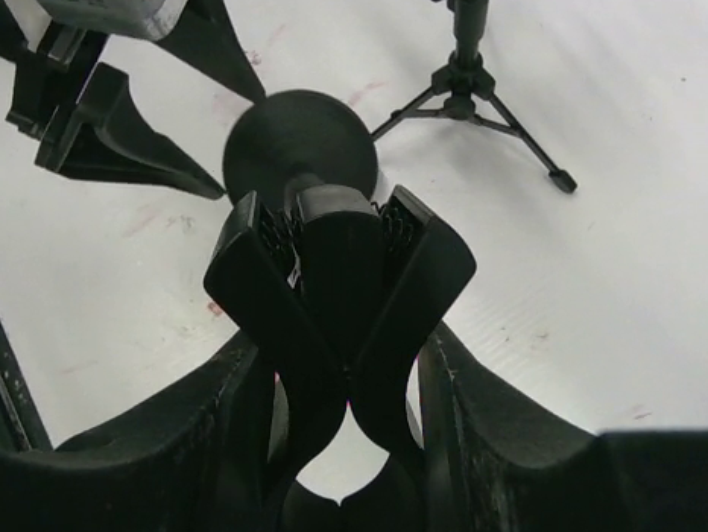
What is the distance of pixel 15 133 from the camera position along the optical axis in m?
0.52

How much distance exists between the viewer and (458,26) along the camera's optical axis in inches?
13.39

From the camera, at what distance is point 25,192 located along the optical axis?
50.6cm

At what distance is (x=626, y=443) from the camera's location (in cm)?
3.3

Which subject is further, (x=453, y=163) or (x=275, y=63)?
(x=275, y=63)

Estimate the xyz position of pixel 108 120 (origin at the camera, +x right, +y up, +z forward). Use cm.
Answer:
(-8.6, 5.1, 20.9)

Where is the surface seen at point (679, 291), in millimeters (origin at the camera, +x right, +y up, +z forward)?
(237, -18, 423)

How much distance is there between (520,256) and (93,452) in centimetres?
40.6

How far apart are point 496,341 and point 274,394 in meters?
0.33

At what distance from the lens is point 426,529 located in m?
0.13

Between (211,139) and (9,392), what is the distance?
10.06 inches

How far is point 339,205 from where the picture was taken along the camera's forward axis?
0.409 ft

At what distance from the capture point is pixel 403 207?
0.427ft

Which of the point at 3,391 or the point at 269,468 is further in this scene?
the point at 3,391

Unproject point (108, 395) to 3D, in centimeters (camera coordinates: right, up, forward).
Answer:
(-18.7, -9.9, 46.3)

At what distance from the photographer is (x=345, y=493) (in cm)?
42.8

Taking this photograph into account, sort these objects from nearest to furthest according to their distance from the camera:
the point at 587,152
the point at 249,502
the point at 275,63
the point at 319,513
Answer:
the point at 249,502 → the point at 319,513 → the point at 587,152 → the point at 275,63

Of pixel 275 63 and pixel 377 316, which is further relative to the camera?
pixel 275 63

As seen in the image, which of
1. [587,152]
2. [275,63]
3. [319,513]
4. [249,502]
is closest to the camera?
[249,502]

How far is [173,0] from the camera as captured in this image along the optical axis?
0.546ft

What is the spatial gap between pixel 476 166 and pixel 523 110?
6.0 centimetres

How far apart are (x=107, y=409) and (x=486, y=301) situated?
0.30m

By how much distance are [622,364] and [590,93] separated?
21.0 cm
